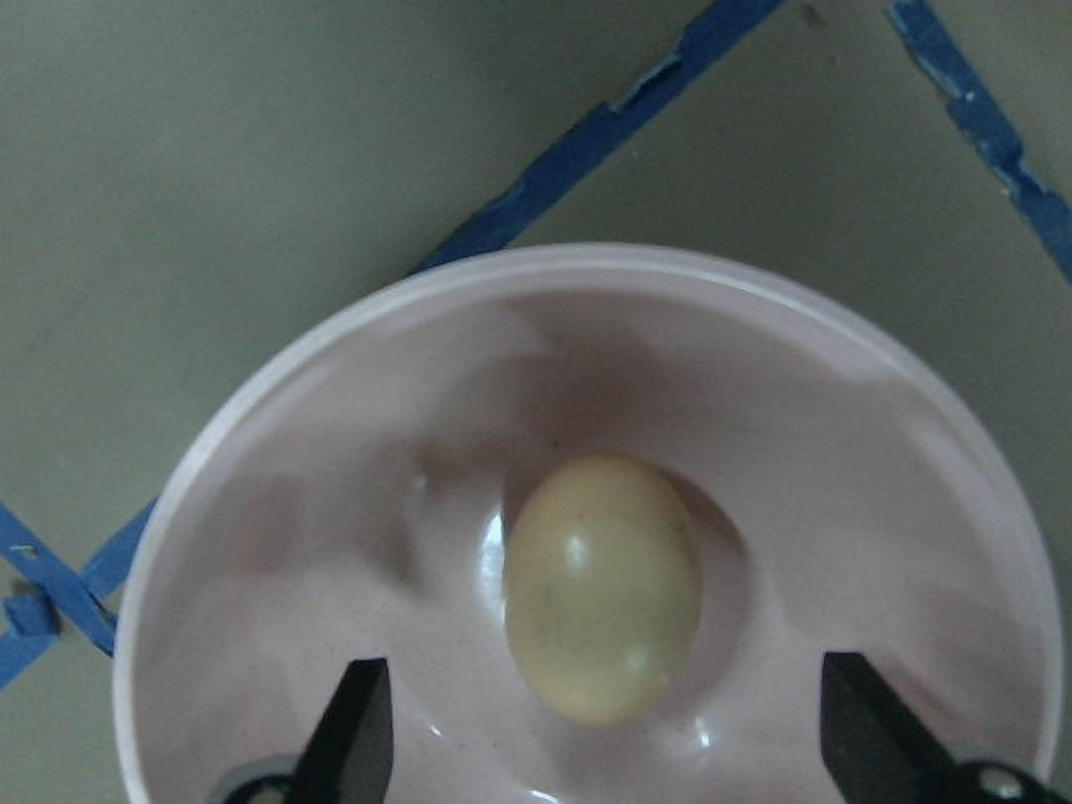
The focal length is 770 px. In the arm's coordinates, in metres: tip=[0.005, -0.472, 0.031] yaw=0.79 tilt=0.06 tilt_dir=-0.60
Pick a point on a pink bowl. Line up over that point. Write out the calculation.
Pink bowl: pixel (334, 419)
Spot straight below the gripper: (600, 682)
Gap right in the picture ~ -0.049 m
Gap up in the picture ~ 0.059 m
Picture right, in the arm's axes = (cos(yaw), sin(yaw)) = (cos(0.79), sin(0.79)) = (0.704, 0.710)
Picture up, in the arm's axes = (-sin(yaw), cos(yaw)) = (-0.710, 0.704)
Move = gap right * picture right + gap up * picture up = -0.049 * (0.704, 0.710) + 0.059 * (-0.710, 0.704) = (-0.076, 0.007) m
Target = tip + move = (0.005, -0.472) + (-0.076, 0.007) = (-0.071, -0.465) m
Length of the move = sqrt((-0.076)**2 + 0.007**2) = 0.076 m
Already lined up (within 0.02 m)? 0.076 >= 0.02, so no
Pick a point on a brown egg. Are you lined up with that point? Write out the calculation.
Brown egg: pixel (603, 587)
Spot straight below the gripper: (600, 682)
Gap right in the picture ~ -0.001 m
Gap up in the picture ~ 0.025 m
Picture right, in the arm's axes = (cos(yaw), sin(yaw)) = (cos(0.79), sin(0.79)) = (0.704, 0.710)
Picture up, in the arm's axes = (-sin(yaw), cos(yaw)) = (-0.710, 0.704)
Move = gap right * picture right + gap up * picture up = -0.001 * (0.704, 0.710) + 0.025 * (-0.710, 0.704) = (-0.018, 0.017) m
Target = tip + move = (0.005, -0.472) + (-0.018, 0.017) = (-0.013, -0.455) m
Length of the move = sqrt((-0.018)**2 + 0.017**2) = 0.025 m
Lined up (within 0.02 m)? 0.025 >= 0.02, so no
